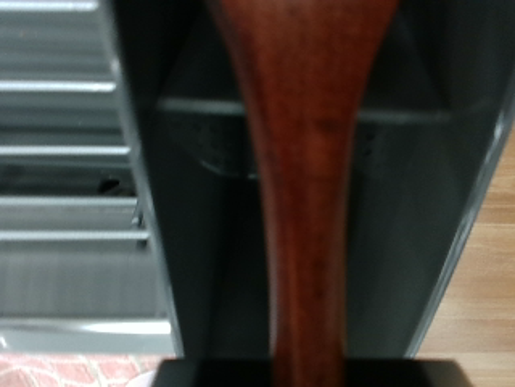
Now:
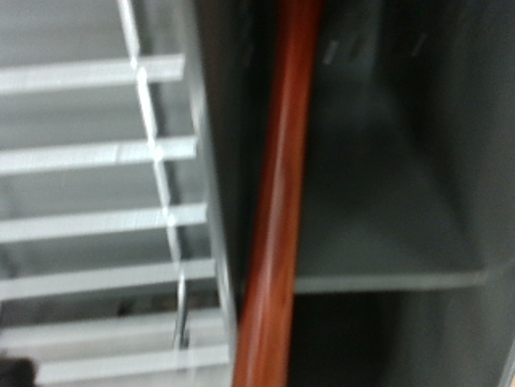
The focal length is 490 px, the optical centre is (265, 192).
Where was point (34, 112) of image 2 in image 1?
out of view
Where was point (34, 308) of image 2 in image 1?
[2, 184]
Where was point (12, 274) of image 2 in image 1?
out of view
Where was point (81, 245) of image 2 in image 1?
[50, 119]
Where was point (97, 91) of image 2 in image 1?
out of view
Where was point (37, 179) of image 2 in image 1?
out of view
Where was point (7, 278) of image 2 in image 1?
out of view
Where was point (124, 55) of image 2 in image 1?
out of view
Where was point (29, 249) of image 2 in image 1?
out of view
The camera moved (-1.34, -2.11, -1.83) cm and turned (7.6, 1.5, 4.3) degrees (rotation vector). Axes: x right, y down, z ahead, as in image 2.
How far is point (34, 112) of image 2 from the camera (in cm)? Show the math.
Match in image 1: out of view, so can't triangulate
Depth by eye: about 19.5 cm
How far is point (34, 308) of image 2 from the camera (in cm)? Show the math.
Match in image 1: (2, 184)
Lens distortion: small
Corrected for the turn = (2, 184) rotated by (-7.6, -1.5, -4.3) degrees = (-15, 270)
Disparity in x = -15 - 34 = -49 px
Pixels from centre = -15 - 265 = -280 px
Depth = (focal length * move right - pixels from centre * move ahead) / disparity = (490 * (-1.34) - (-280) * (-1.83)) / (-49) = (-656.6 - 512.4) / (-49) = -1169 / (-49) = 23.9 cm
